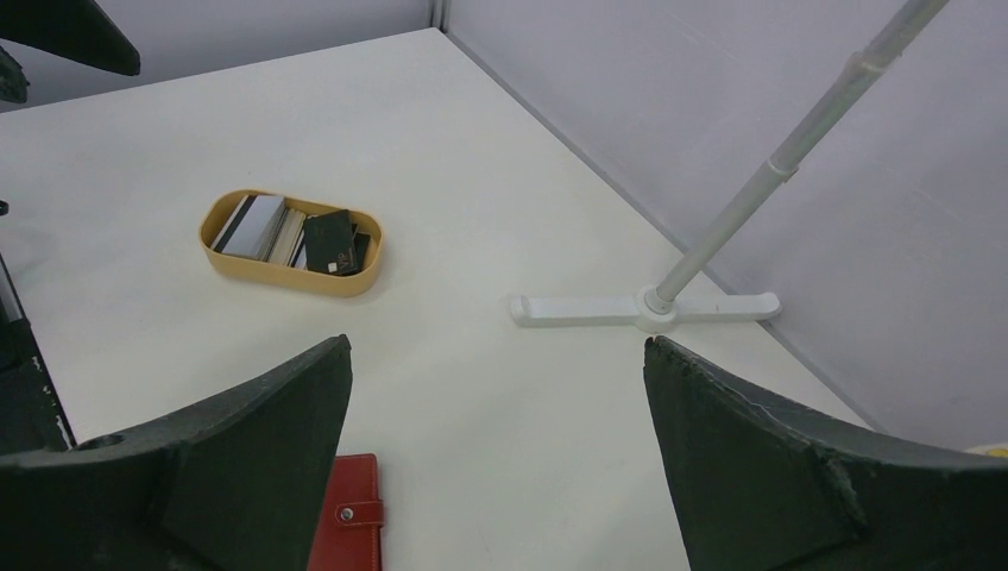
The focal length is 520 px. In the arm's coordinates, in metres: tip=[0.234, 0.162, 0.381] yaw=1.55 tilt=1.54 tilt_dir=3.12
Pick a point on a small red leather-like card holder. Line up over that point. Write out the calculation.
Small red leather-like card holder: pixel (347, 534)
Spot straight below the gripper: (411, 566)
Gap right in the image ≈ -0.055 m
Gap up in the image ≈ 0.017 m
Image right, in the arm's axes = (cos(yaw), sin(yaw)) = (cos(1.55), sin(1.55)) = (0.021, 1.000)
Image up, in the arm's axes = (-sin(yaw), cos(yaw)) = (-1.000, 0.021)
Move = gap right · image right + gap up · image up = -0.055 · (0.021, 1.000) + 0.017 · (-1.000, 0.021) = (-0.018, -0.055) m
Goal = tip + move = (0.234, 0.162) + (-0.018, -0.055) = (0.216, 0.107) m
Length of the move = √((-0.018)² + (-0.055)²) = 0.058 m
Lined up before the move (within 0.02 m)? 0.058 ≥ 0.02, so no
